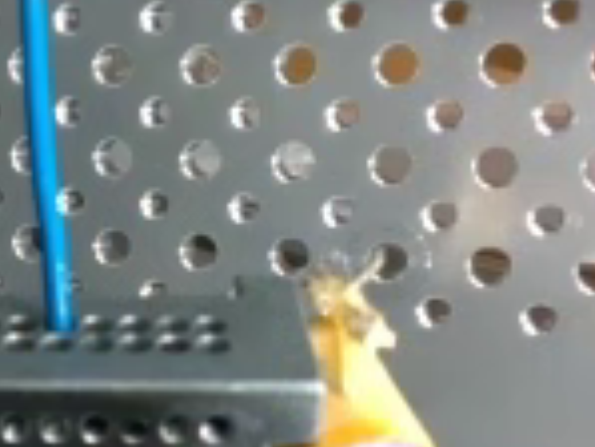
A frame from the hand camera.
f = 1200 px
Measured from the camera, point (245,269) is 264 mm away.
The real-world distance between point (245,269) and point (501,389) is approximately 58 mm.
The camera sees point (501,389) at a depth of 256 mm.
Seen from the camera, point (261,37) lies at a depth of 256 mm.
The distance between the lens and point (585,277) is 253 mm.
